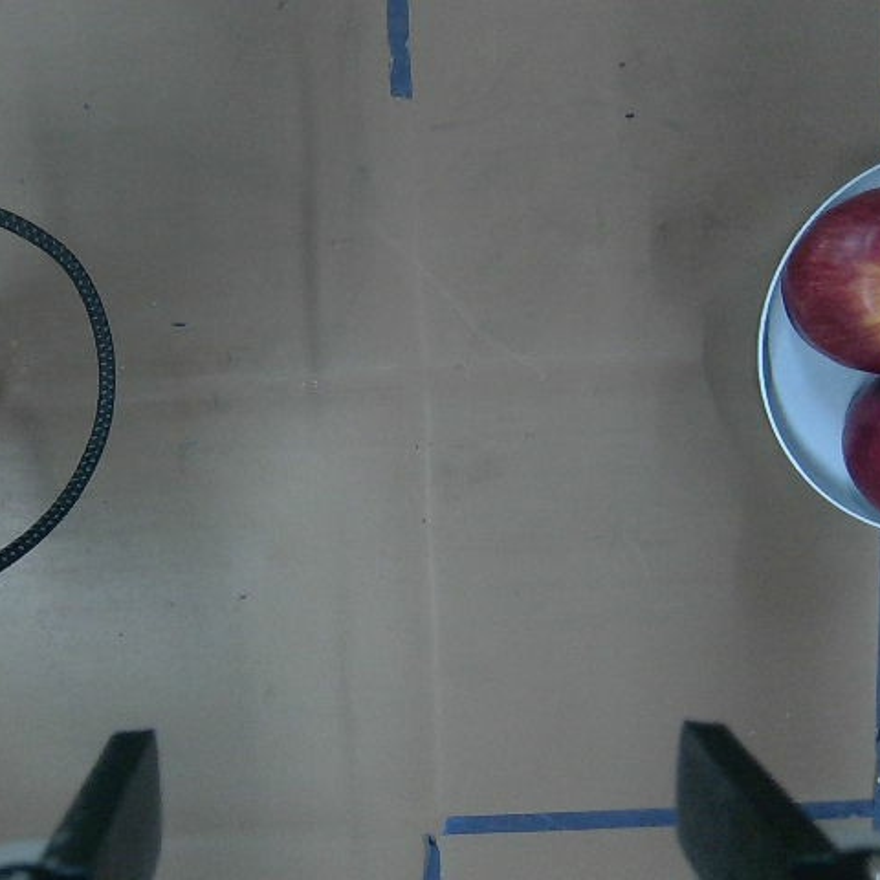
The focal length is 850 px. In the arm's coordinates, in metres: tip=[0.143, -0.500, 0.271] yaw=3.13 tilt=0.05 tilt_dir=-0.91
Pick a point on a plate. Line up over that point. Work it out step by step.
Plate: pixel (809, 393)
Spot straight below the gripper: (394, 528)
Error right in the picture ≈ 0.199 m
Error up in the picture ≈ 0.065 m
Picture right, in the arm's axes = (cos(yaw), sin(yaw)) = (cos(3.13), sin(3.13)) = (-1.000, 0.012)
Picture up, in the arm's axes = (-sin(yaw), cos(yaw)) = (-0.012, -1.000)
Move = error right * picture right + error up * picture up = 0.199 * (-1.000, 0.012) + 0.065 * (-0.012, -1.000) = (-0.200, -0.063) m
New position = tip + move = (0.143, -0.500) + (-0.200, -0.063) = (-0.057, -0.563) m
Length of the move = sqrt((-0.200)^2 + (-0.063)^2) = 0.210 m
Lined up to begin with (within 0.02 m)? 0.210 >= 0.02, so no
